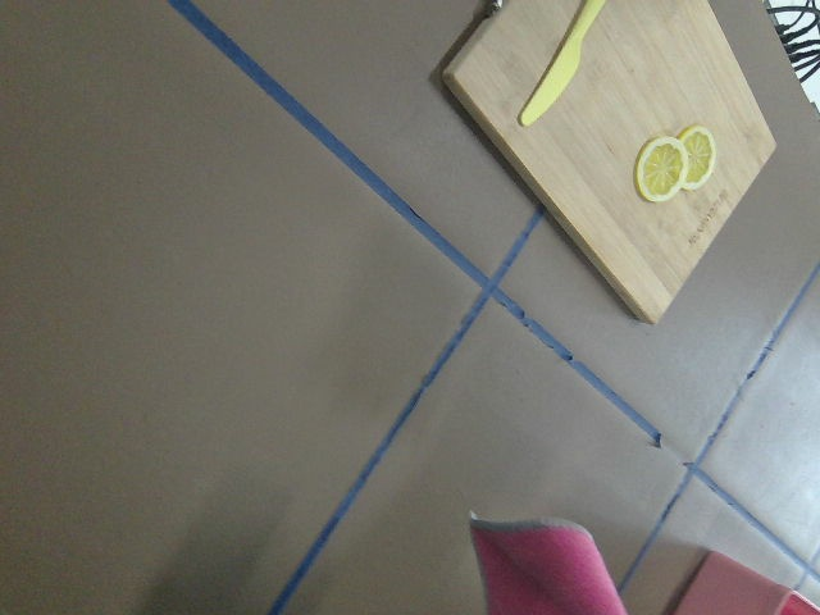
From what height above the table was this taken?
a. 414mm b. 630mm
a. 414mm
